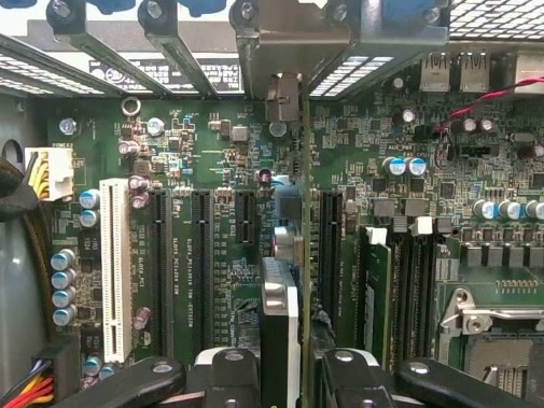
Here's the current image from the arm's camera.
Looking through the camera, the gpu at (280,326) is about 123 millimeters away.
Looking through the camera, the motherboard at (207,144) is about 202 millimeters away.
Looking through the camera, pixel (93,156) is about 200 millimeters away.
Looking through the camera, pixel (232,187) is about 205 millimeters away.
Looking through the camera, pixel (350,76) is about 140 millimeters away.
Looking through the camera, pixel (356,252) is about 210 millimeters away.
